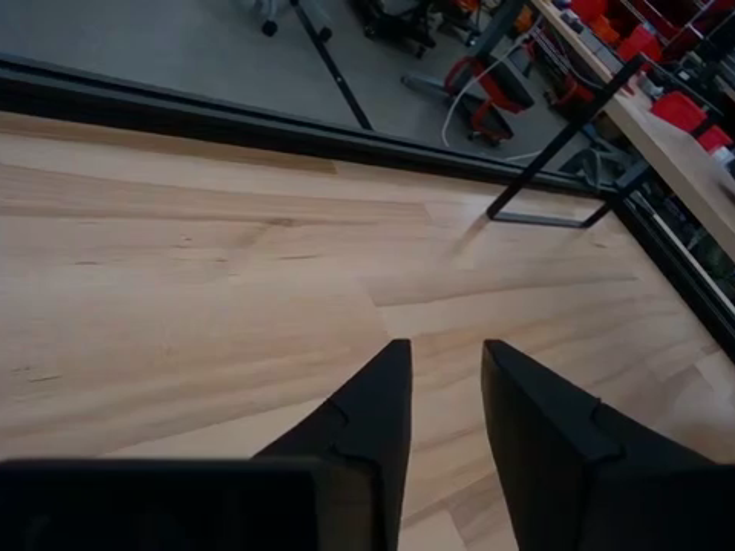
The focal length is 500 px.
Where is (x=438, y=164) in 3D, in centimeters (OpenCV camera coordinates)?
(6.8, -10.4, 46.3)

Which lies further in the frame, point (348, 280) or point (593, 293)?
point (593, 293)

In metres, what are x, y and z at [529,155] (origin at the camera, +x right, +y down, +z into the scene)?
(0.955, -0.709, 2.863)

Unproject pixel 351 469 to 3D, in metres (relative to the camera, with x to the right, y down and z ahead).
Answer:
(-0.002, 0.021, 0.054)

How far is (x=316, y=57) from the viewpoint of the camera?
236.1 centimetres

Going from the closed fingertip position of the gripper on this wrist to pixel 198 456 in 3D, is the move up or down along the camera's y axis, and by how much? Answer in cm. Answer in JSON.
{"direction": "down", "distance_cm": 5.3}

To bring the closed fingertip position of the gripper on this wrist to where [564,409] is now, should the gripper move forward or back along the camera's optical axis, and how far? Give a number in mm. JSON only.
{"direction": "back", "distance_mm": 38}

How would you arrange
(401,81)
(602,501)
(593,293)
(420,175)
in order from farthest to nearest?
(401,81) > (593,293) > (420,175) > (602,501)

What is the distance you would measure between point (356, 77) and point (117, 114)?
233.9cm

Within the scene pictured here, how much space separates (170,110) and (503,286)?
27.2 centimetres

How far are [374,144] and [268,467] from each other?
39.2 centimetres

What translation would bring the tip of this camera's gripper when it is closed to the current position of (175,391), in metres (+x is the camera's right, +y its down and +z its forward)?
(-0.099, 0.029, 0.106)

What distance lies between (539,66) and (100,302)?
3.868 meters

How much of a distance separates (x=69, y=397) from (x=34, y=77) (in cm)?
17.5

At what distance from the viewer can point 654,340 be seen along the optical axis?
0.501 meters

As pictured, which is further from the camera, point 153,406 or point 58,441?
point 153,406

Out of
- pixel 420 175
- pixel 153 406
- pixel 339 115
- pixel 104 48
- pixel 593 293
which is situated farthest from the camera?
pixel 339 115

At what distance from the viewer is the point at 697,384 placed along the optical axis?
48.8 cm

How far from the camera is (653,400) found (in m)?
0.423

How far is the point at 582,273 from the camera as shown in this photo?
505 millimetres

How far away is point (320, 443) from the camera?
0.208ft

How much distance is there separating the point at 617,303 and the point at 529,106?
8.003 feet

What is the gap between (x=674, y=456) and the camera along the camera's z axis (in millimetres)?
55

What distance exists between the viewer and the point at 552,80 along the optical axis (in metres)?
3.465

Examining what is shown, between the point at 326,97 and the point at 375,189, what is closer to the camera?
the point at 375,189

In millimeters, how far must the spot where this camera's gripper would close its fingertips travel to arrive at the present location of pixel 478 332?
248

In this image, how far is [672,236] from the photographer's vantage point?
0.665 metres
